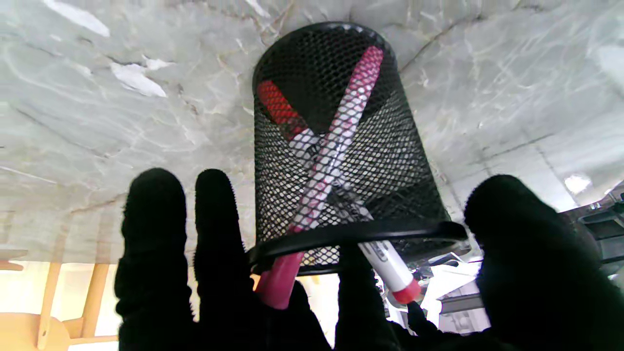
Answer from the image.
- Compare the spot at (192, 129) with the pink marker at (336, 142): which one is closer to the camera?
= pink marker at (336, 142)
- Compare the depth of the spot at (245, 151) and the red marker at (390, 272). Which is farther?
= spot at (245, 151)
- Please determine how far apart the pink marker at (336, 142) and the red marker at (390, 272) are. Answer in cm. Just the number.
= 6.0
